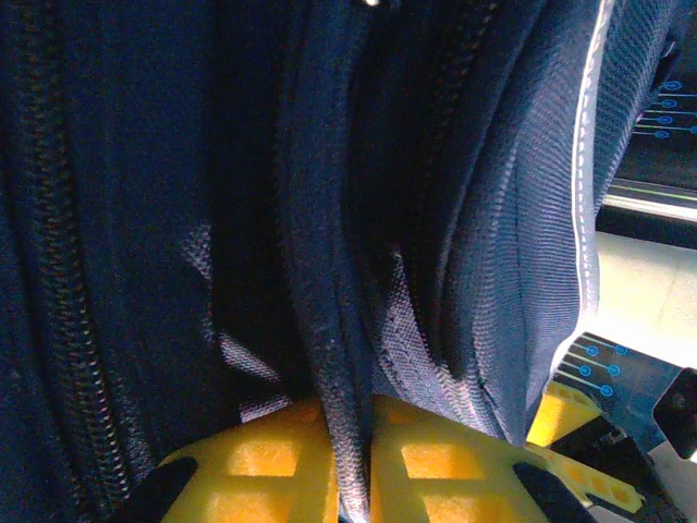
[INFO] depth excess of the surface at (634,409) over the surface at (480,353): 58.7 centimetres.
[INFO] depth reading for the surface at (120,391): 8.3 centimetres.
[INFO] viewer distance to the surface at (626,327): 48.9 centimetres.
